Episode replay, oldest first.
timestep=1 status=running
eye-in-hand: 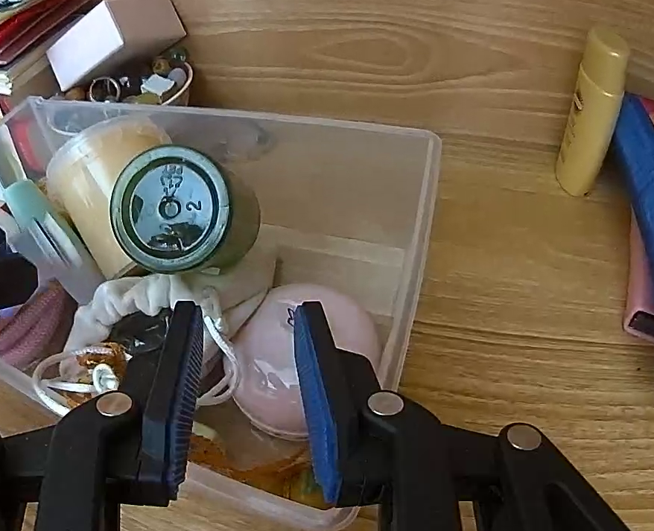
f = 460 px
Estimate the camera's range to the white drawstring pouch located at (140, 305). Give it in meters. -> 0.149m
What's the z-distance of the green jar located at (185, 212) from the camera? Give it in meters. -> 0.132m
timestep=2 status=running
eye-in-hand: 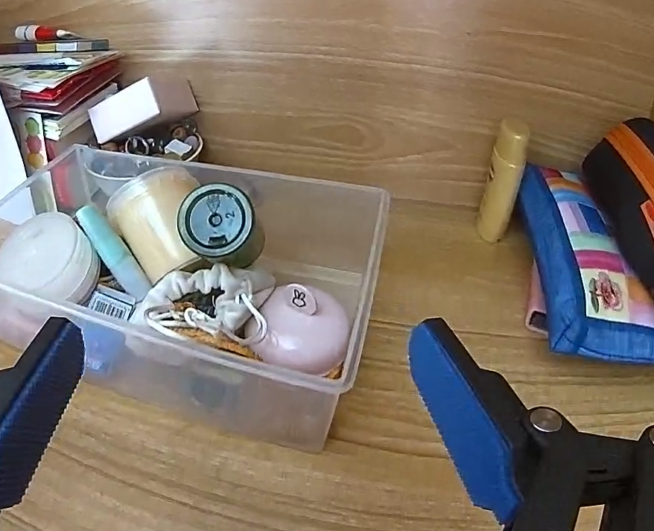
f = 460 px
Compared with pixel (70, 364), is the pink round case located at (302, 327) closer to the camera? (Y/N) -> N
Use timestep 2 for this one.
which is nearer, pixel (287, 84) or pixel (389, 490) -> pixel (389, 490)
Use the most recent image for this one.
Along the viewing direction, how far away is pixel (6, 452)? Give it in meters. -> 0.060m
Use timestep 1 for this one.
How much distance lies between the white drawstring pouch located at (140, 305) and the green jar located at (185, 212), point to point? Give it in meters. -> 0.041m
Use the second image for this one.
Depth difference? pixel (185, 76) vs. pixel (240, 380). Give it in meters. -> 0.188m
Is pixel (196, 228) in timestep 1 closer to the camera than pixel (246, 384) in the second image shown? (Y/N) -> Y
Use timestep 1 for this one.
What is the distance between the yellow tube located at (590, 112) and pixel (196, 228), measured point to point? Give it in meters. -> 0.222m
